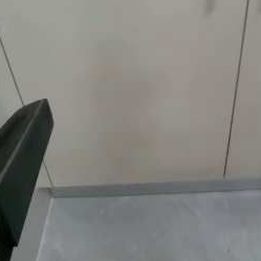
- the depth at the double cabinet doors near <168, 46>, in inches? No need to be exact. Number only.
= 22
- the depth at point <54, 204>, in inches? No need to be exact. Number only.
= 34
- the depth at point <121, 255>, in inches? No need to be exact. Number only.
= 30
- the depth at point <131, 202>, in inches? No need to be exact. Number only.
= 34
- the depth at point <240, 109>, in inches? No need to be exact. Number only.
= 25
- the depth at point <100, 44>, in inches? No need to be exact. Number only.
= 22
